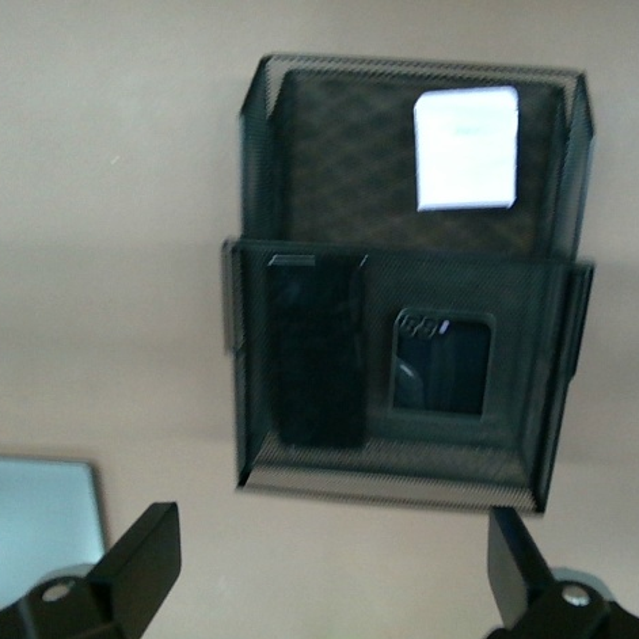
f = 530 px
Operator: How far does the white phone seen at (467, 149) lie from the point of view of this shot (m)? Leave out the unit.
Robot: 0.406
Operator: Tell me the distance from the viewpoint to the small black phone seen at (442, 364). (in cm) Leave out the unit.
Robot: 40.2
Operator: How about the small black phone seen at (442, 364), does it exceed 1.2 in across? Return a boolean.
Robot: True
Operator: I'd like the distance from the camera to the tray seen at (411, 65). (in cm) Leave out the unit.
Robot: 45.6
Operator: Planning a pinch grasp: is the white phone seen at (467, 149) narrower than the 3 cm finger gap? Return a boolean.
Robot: False
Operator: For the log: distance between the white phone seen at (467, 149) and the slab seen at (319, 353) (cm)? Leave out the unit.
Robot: 19.5
